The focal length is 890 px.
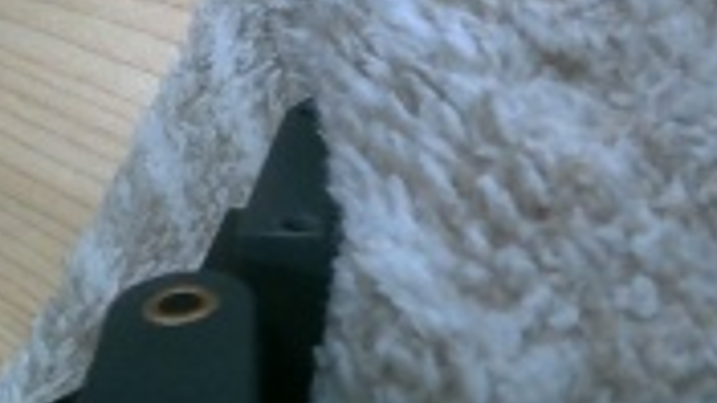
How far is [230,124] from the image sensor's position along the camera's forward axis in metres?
0.114

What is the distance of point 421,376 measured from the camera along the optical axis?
0.224 ft

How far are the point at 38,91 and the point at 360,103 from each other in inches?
4.07

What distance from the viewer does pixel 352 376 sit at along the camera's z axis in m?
0.071

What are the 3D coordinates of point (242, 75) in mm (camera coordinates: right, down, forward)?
(-14, -16, 113)

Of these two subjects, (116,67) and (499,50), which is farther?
(116,67)

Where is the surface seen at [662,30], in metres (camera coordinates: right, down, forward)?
(0.027, -0.015, 0.076)

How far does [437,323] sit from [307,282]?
0.038ft

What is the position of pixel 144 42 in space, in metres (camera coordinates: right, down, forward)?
(-0.038, -0.028, 0.159)

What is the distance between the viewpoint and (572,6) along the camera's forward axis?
0.074m

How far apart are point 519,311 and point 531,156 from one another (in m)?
0.012

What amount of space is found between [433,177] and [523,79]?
1.1 cm

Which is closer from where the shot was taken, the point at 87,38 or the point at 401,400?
the point at 401,400

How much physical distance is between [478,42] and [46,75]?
0.362 feet

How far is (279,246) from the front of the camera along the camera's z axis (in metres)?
0.073

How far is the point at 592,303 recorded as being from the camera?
0.068 m

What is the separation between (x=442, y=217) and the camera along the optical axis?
71 millimetres

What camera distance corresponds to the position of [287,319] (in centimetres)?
7.5

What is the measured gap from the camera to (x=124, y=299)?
0.074 metres
